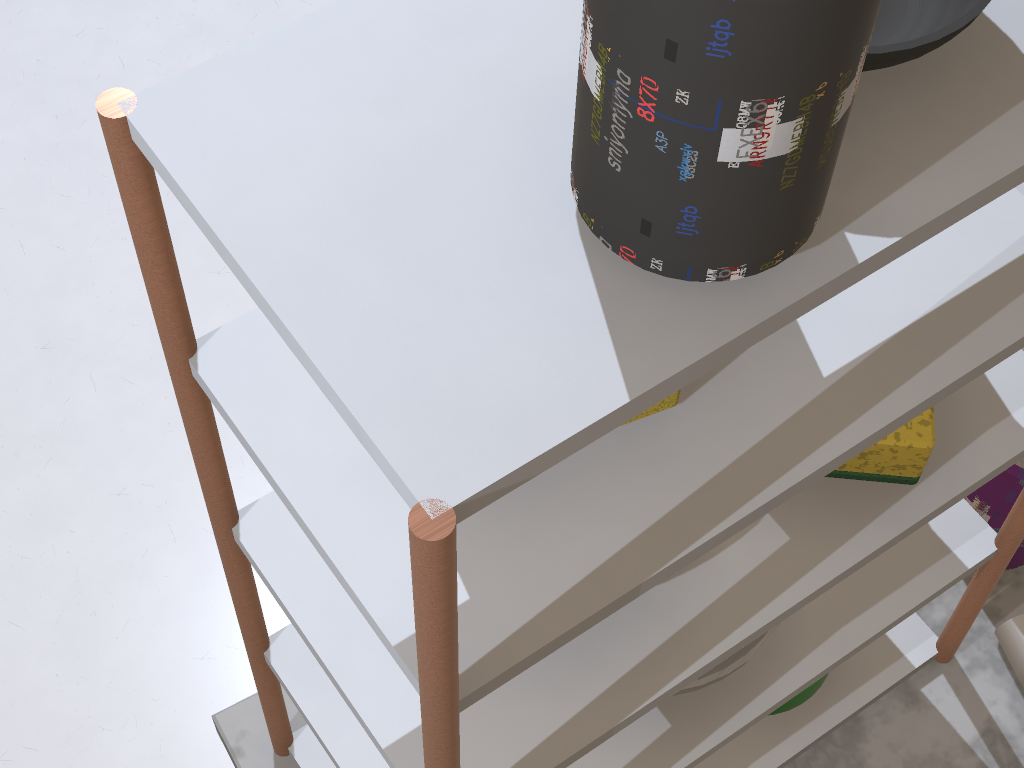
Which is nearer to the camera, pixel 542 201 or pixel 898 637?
pixel 542 201

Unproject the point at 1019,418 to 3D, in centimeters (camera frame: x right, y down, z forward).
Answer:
(24.1, 1.6, 79.8)

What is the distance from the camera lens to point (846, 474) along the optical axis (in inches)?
30.46

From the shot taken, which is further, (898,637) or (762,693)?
(898,637)

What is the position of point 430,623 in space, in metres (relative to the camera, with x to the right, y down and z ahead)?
(-0.024, 0.070, 0.492)

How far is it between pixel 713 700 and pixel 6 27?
1734 millimetres

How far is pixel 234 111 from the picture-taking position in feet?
1.73

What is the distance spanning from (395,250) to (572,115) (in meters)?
0.08

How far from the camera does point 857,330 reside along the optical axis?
65.6 cm

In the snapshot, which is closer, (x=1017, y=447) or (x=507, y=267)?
(x=507, y=267)

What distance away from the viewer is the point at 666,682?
0.72 metres

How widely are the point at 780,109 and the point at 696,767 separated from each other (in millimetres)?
634

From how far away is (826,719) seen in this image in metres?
1.01

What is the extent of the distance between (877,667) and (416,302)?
2.043 ft

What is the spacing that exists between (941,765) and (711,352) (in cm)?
60.6

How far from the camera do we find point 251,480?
1.90 meters

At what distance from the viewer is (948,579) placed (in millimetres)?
905

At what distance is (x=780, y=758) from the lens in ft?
3.26

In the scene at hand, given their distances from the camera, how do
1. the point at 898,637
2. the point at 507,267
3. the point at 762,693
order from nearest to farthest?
the point at 507,267, the point at 762,693, the point at 898,637

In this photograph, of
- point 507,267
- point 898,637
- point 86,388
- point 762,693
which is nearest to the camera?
point 507,267

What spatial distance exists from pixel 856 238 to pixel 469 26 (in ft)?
0.48

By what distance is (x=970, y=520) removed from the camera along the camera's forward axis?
92.5cm

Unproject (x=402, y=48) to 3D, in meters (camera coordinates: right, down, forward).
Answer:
(-0.035, -0.108, 0.544)
